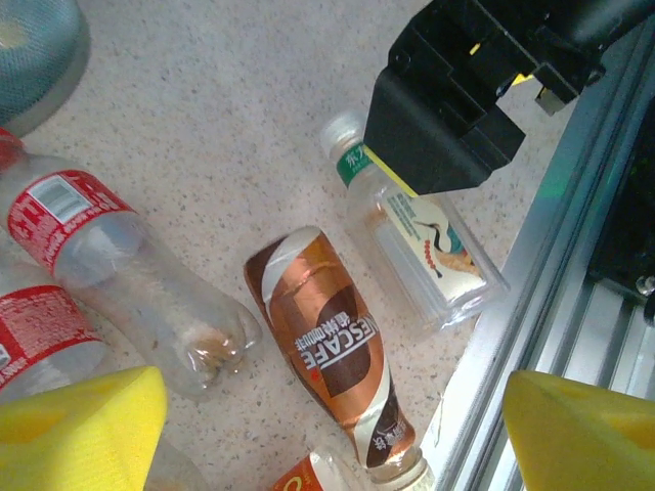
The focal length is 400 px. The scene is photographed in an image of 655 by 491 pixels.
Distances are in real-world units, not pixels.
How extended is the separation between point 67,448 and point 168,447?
204mm

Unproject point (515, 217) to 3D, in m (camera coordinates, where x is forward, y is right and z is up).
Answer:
(0.304, 0.144, 0.021)

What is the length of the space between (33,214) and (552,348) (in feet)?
1.118

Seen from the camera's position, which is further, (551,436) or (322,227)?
(322,227)

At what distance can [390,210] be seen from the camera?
24.2 cm

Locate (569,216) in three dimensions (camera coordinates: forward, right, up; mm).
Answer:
(313, 192, 23)

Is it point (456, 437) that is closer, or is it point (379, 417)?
point (379, 417)

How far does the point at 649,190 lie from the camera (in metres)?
0.297

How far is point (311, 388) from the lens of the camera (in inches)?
8.69

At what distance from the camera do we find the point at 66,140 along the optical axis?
320mm

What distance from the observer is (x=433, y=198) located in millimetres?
243

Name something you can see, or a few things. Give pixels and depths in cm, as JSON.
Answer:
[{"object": "metal frame rail", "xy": [552, 297], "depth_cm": 28.8}, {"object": "brown bottle", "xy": [328, 358], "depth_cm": 21.2}]

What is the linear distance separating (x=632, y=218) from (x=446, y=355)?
17.9 centimetres

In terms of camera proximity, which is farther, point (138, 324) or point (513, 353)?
point (513, 353)

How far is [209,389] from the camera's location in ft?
0.701

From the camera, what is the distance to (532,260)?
0.972ft

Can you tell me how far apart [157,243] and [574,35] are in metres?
0.233

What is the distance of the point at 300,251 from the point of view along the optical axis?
223 millimetres
